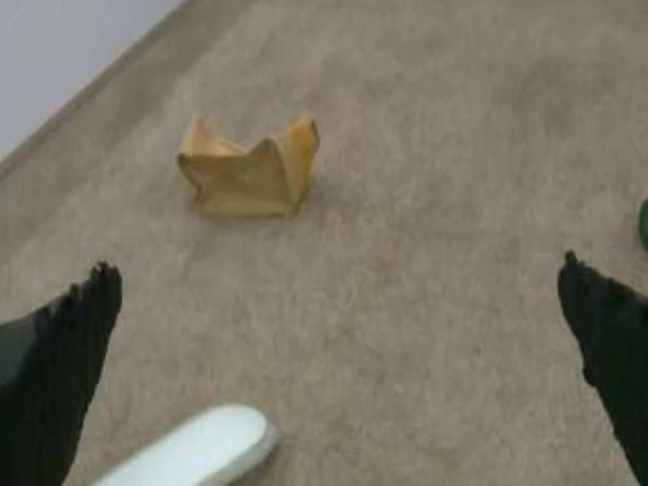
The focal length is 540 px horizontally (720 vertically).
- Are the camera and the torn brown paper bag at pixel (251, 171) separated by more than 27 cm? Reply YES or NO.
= YES
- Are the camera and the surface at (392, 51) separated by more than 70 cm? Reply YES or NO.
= YES
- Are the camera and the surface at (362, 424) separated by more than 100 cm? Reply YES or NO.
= NO
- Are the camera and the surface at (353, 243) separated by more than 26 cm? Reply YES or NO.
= YES
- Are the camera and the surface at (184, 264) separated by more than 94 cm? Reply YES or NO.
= NO
